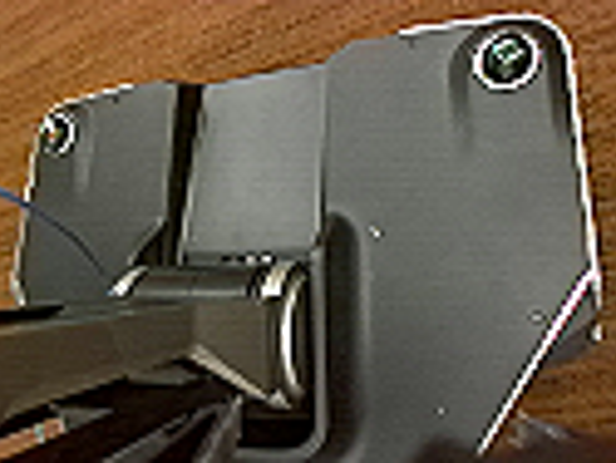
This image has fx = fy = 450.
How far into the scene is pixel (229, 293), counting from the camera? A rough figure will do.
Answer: 36 centimeters
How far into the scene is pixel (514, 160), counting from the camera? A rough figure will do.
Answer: 40 centimeters
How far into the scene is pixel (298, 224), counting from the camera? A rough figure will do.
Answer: 48 centimeters
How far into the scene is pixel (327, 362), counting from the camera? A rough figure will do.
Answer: 40 centimeters
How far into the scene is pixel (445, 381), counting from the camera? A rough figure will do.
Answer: 39 centimeters
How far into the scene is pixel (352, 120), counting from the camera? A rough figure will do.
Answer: 45 centimeters
